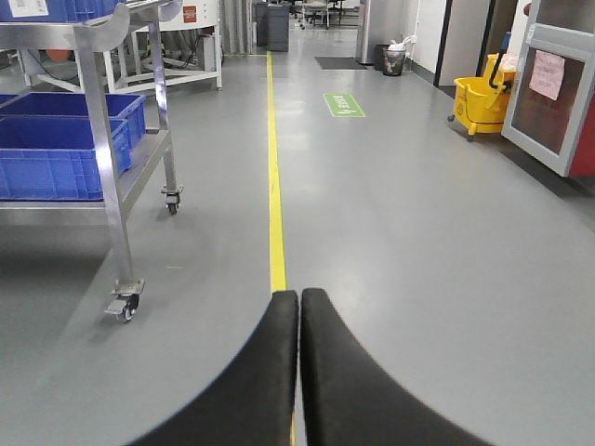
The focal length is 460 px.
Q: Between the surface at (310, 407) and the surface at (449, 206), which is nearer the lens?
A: The surface at (310, 407) is closer.
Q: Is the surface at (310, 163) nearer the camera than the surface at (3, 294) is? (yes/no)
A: No
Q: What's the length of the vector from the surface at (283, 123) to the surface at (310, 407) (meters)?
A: Straight line: 3.47 metres.
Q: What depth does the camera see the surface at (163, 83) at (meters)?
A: Approximately 1.91 metres.
